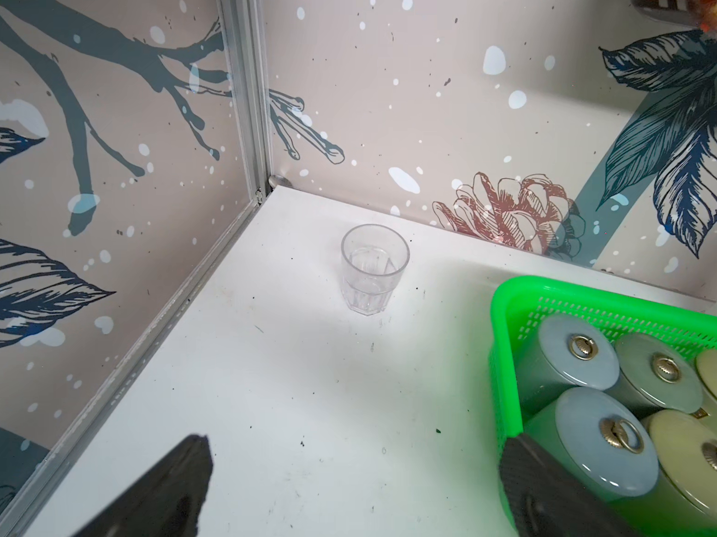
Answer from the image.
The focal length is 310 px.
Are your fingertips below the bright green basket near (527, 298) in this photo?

Yep.

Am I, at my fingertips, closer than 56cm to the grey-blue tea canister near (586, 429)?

Yep.

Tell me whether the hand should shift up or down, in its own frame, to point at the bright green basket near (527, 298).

Down.

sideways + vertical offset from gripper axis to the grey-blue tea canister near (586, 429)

Right: 18.0cm, down: 12.7cm.

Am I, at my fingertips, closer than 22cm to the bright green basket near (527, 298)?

Nope.

